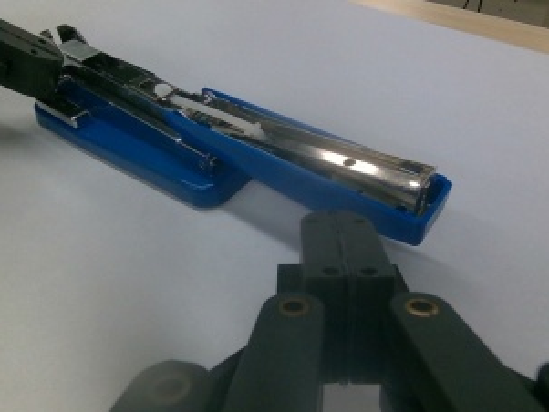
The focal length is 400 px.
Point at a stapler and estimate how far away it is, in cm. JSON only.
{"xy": [276, 155], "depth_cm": 14.6}
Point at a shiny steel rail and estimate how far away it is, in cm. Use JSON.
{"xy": [367, 164], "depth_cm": 12.9}
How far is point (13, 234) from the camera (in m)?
0.162
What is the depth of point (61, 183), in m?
0.182
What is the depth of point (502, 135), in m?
0.201
